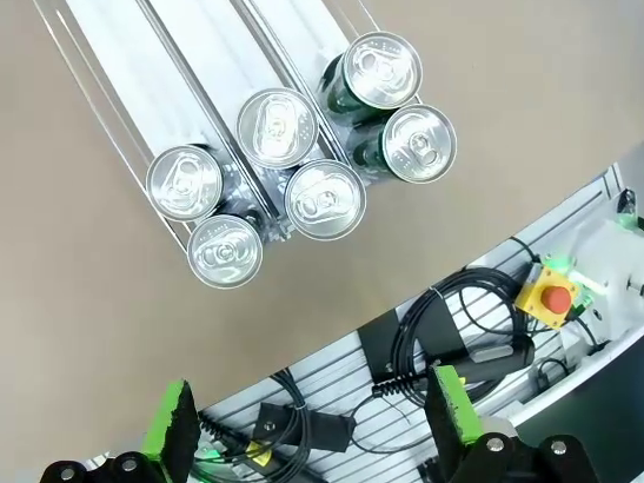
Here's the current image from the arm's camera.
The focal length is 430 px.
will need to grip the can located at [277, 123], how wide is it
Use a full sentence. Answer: Width-wise, the can located at [277, 123] comes in at 2.0 inches.
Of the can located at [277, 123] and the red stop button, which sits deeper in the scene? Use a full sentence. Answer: Of the pair the can located at [277, 123] and the red stop button, the one farther out is the red stop button.
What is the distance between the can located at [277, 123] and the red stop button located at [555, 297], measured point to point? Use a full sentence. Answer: The distance separating the can located at [277, 123] and the red stop button located at [555, 297] is roughly 17.9 inches.
